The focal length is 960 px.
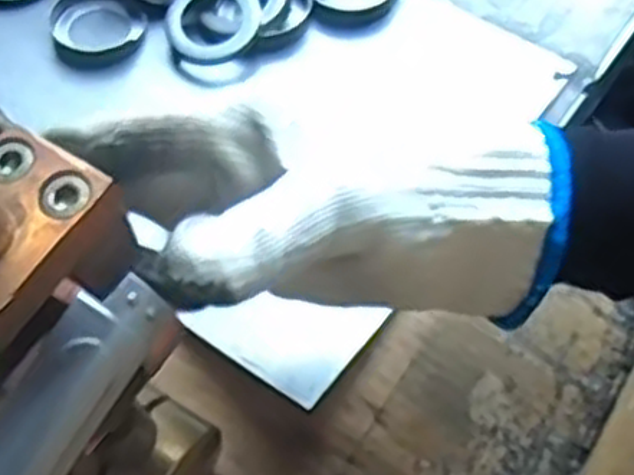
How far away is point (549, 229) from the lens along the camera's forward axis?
337 mm

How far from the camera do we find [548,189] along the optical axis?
1.116 feet

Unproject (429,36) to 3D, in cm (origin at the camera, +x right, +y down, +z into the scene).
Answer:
(6.4, -11.5, 55.2)

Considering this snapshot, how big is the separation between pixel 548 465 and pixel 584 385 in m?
0.042

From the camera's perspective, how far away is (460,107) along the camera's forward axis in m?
0.540

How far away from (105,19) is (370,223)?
28.9 centimetres

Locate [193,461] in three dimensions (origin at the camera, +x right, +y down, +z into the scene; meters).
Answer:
(-0.050, 0.090, 0.391)

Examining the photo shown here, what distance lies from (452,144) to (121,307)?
28.4 cm

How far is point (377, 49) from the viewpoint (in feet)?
1.818

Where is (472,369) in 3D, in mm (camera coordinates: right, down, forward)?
(69, 59, 446)

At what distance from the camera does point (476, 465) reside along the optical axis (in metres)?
0.434

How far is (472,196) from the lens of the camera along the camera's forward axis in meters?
0.335

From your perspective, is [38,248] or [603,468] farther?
[603,468]

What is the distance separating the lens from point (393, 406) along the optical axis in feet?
1.425

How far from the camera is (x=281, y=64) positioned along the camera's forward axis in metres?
0.536

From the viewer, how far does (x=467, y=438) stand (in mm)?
437

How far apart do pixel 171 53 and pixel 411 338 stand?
8.08 inches

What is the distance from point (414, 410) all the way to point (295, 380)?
0.057m

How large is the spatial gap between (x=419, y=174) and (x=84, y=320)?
285 millimetres
